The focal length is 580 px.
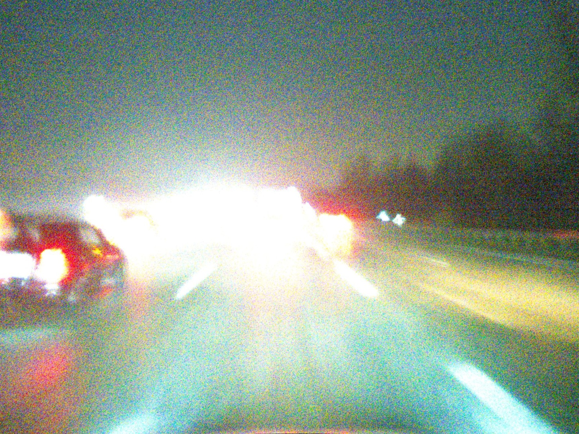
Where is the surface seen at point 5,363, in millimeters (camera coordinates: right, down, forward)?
(-2923, 1435, 6047)

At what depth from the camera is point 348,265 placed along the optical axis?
17.2 meters

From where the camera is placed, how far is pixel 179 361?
6141 millimetres

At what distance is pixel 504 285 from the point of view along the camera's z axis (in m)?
12.8

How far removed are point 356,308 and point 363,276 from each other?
502cm

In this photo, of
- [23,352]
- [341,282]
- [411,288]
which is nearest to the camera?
[23,352]

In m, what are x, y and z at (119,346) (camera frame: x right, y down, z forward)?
(-1.96, 1.42, 6.73)

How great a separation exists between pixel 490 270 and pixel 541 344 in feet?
31.1

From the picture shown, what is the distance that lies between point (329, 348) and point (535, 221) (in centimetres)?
3676

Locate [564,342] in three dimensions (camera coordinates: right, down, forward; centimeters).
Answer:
(334, 145, 709)

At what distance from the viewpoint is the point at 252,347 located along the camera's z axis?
266 inches

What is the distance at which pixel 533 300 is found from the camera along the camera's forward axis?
10701 mm

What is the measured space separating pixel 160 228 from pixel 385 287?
17.8 m

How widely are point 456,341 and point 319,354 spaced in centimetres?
183

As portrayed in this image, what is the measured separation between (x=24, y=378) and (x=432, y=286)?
29.2 feet

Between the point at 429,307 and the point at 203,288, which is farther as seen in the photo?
the point at 203,288

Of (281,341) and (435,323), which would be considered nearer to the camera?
(281,341)

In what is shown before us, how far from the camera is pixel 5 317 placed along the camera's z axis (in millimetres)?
6803

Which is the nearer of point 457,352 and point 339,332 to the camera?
point 457,352

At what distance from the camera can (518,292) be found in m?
11.7

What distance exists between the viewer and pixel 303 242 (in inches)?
851

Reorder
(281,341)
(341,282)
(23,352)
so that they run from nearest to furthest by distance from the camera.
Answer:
(23,352) < (281,341) < (341,282)

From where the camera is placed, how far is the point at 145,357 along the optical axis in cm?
619
